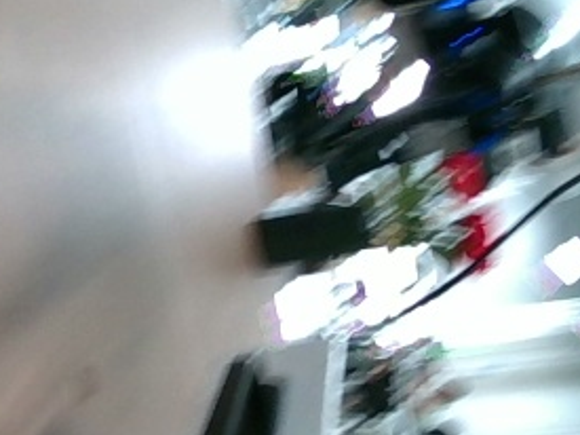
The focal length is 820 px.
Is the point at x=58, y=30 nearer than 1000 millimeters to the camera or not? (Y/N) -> Y
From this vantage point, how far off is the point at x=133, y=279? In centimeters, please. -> 71.2 centimeters
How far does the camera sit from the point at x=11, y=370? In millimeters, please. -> 472 millimeters
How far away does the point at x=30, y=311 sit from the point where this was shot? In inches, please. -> 20.0 inches
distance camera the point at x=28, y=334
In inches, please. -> 19.8 inches
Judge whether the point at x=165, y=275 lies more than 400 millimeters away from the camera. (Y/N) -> Y
